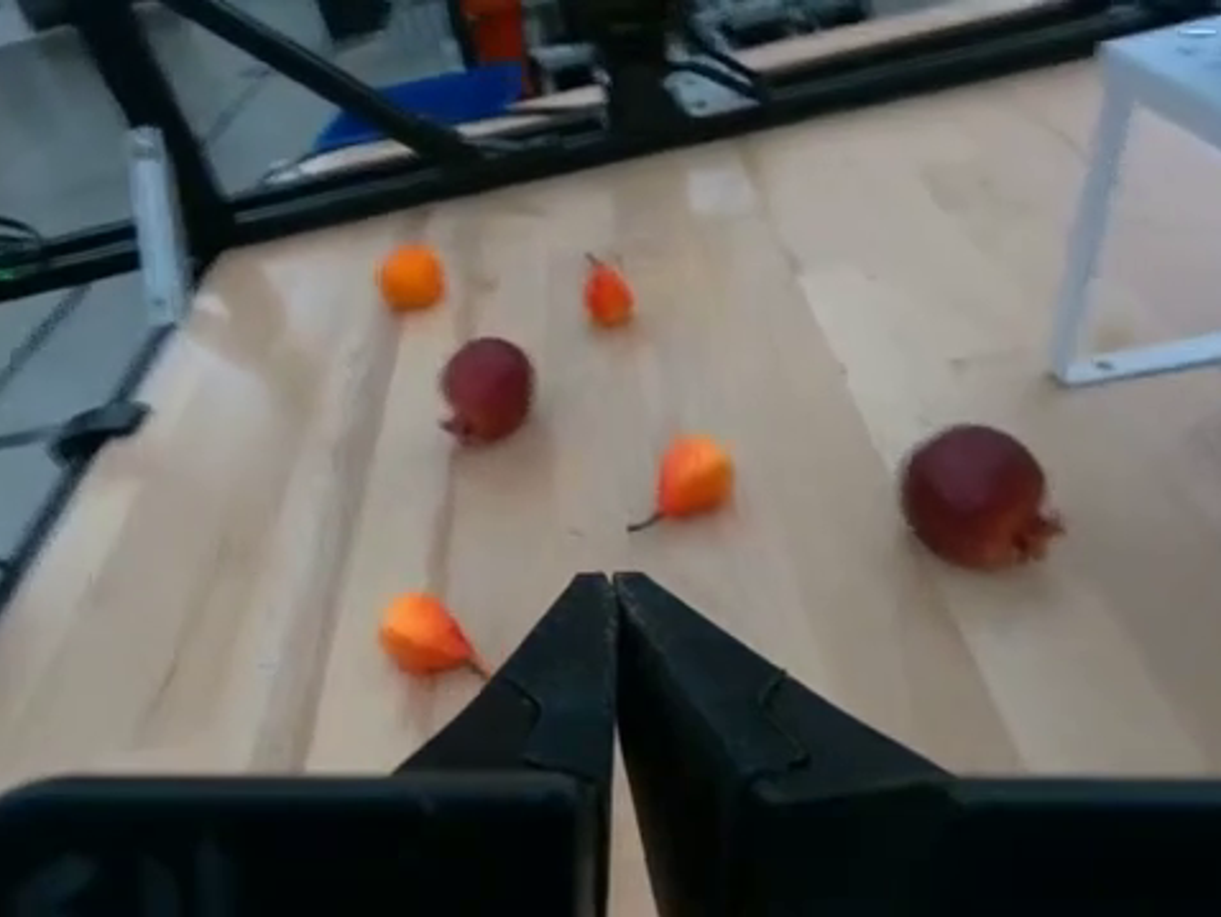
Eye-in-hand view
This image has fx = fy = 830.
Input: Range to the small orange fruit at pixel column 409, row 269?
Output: 527 mm
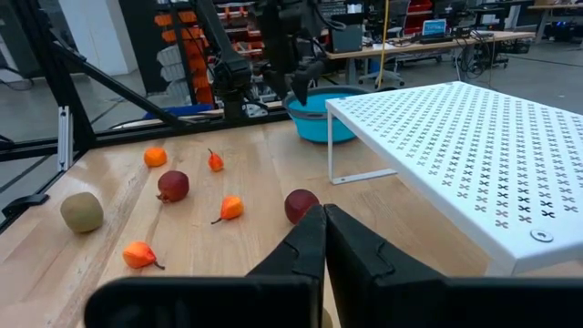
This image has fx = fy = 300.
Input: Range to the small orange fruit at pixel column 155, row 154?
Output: 588 mm
